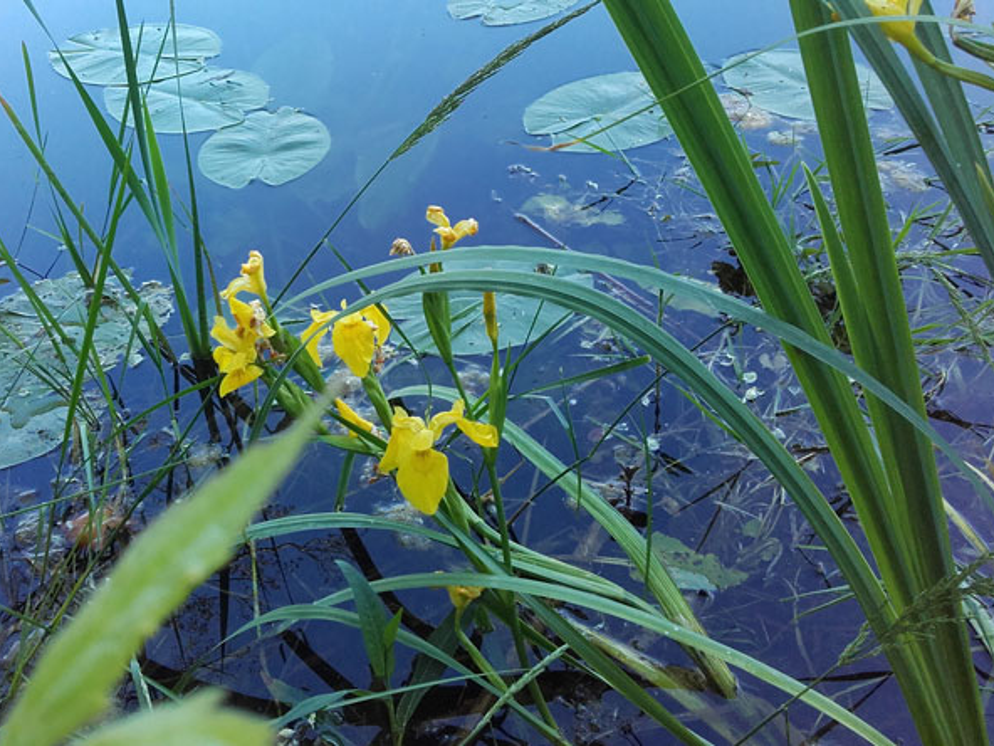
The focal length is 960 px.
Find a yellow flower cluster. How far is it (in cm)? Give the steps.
Location: (245, 330)
Opposite edges: (230, 392), (254, 252)
Size in pixels = √((254 − 230)² + (392 − 252)²) = 142 px
Physical size ≈ 9.2 cm
Depth = focal length × physical size ÷ size in pixels = 960 × 9.2 ÷ 142 = 62.2 cm
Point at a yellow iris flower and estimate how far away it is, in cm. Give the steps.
Location: (423, 454)
Opposite edges: (398, 488), (464, 404)
Size in pixels = √((464 − 398)² + (488 − 404)²) = 107 px
Physical size ≈ 6.6 cm
Depth = focal length × physical size ÷ size in pixels = 960 × 6.6 ÷ 107 = 59.2 cm
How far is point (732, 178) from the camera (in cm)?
50.1
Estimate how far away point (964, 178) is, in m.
0.462
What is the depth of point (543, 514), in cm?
80.5
